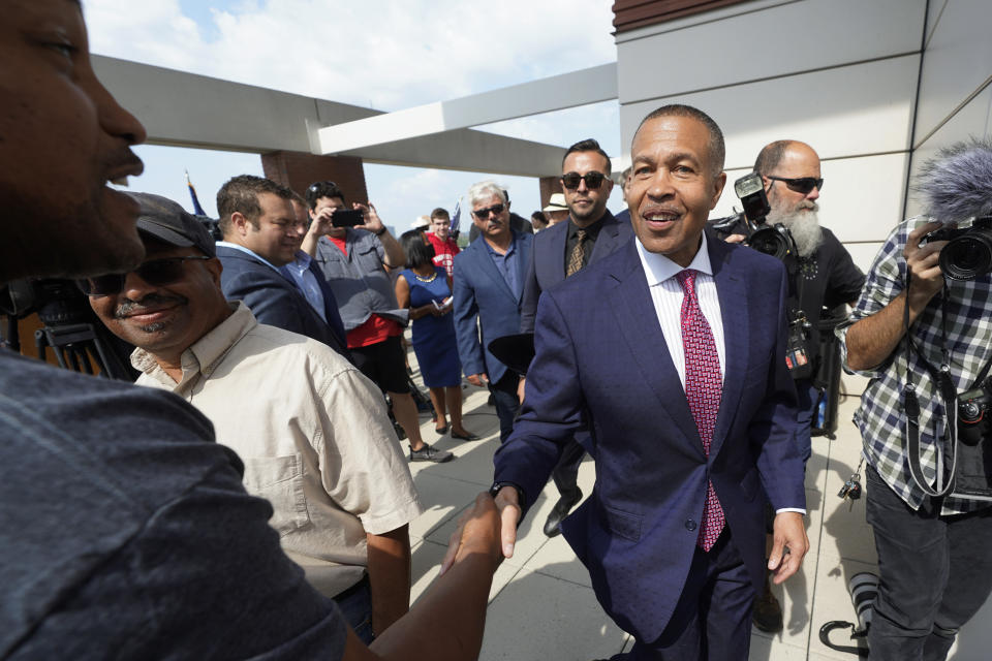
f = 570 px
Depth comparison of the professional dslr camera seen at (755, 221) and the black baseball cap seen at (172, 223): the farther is the professional dslr camera.
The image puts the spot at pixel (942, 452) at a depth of 108.5 cm.
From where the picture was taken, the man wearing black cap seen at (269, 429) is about 95.3 cm away.
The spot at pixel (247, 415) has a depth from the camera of 95.4 cm.
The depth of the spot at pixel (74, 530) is 40.8 cm.
